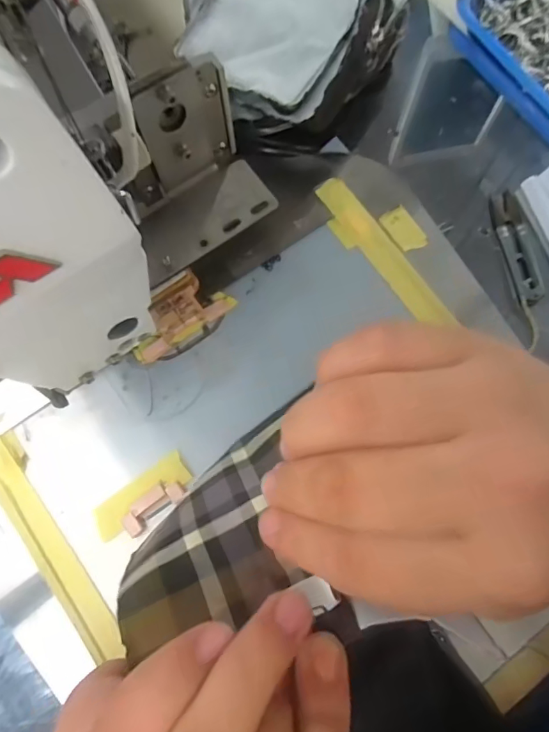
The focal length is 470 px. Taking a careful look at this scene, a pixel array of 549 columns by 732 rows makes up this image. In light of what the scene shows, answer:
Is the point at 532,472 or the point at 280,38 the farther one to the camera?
the point at 280,38

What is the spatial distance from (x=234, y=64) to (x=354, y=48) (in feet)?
0.30

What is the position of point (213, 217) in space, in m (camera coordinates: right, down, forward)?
(-0.045, -0.110, 0.359)

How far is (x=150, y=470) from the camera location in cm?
34.2

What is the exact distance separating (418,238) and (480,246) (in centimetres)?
5.3

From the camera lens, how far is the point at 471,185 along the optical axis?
40.3cm

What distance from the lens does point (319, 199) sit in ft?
1.32

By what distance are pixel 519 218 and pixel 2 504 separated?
1.509 ft

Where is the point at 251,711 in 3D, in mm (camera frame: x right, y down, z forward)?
(-6, 89, 118)

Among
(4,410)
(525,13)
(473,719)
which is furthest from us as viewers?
(525,13)

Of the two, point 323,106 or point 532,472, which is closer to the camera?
point 532,472

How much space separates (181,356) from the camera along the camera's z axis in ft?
1.21

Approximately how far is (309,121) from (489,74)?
205 mm

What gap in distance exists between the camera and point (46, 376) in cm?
25.8

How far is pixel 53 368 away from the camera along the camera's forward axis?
0.26 meters

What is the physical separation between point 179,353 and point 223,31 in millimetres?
254

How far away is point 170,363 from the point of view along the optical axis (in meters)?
0.37

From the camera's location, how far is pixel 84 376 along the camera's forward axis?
0.28 m

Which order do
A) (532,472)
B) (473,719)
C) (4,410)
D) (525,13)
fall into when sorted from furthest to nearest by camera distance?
(525,13) → (4,410) → (473,719) → (532,472)

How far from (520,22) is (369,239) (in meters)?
0.27

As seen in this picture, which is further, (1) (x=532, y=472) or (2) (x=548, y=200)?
(2) (x=548, y=200)

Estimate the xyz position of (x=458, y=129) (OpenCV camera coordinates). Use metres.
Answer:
(0.162, -0.206, 0.418)

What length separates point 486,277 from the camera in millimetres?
388
